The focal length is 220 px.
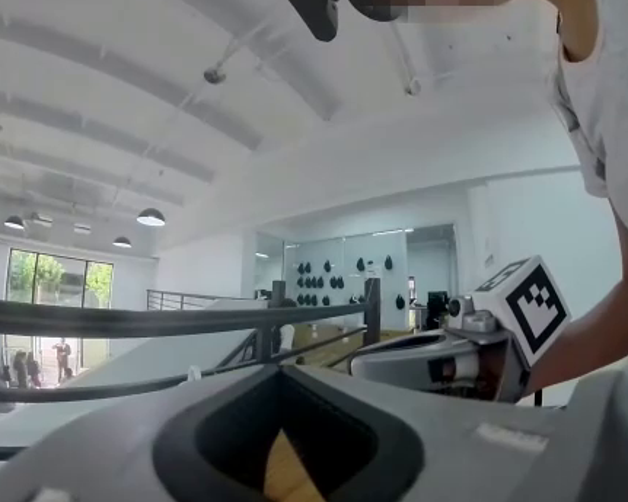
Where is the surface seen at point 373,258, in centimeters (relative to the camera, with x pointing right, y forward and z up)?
(115.9, 427.0, -13.8)

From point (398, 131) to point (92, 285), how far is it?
295.91 inches

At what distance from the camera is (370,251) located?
4.317 meters

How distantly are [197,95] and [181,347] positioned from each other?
10.672ft

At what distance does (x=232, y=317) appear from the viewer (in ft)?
2.487

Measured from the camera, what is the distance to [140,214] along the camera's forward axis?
9.909ft

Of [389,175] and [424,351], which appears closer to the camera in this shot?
[424,351]

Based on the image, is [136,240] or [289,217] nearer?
[289,217]

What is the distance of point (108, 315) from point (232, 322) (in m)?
0.424

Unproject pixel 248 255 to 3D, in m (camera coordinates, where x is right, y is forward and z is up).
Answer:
(-1.191, 3.886, -0.078)

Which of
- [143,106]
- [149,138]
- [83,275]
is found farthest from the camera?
[83,275]

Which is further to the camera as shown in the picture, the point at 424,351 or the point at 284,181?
the point at 284,181

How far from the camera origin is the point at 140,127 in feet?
8.947

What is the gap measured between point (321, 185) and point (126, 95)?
3.165m

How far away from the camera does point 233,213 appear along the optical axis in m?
3.750

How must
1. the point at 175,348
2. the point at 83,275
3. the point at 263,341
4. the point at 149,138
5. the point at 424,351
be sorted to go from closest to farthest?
the point at 424,351
the point at 263,341
the point at 175,348
the point at 149,138
the point at 83,275

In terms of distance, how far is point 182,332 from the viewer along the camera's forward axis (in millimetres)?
594

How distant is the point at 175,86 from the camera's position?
229.8cm

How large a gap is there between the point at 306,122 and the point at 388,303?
3.345 metres

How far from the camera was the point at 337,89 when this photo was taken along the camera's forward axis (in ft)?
8.371

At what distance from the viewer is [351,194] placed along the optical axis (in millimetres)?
2602

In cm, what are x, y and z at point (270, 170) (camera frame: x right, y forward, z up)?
(-68.9, 343.6, 132.0)

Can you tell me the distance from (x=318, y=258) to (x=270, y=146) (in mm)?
2495
